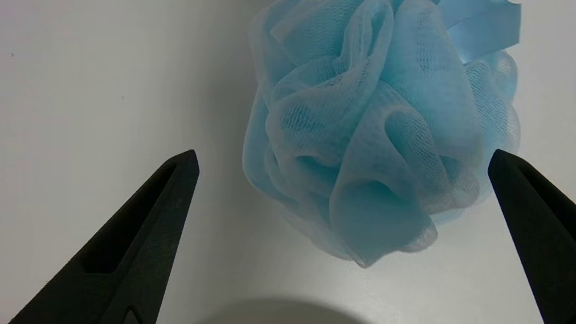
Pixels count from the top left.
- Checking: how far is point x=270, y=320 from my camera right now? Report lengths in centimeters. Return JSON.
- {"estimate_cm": 25}
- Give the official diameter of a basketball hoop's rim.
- 18 inches (about 46 cm)
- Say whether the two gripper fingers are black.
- Yes, both gripper fingers are black.
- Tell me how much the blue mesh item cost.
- Can't tell from the photo.
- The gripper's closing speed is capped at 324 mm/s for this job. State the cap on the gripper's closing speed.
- 324 mm/s
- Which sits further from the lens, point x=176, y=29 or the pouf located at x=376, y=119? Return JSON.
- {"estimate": "point x=176, y=29"}
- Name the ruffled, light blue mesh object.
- It is a bath pouf, also called a shower loofah.
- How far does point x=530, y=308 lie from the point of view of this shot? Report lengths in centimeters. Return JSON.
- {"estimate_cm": 24}
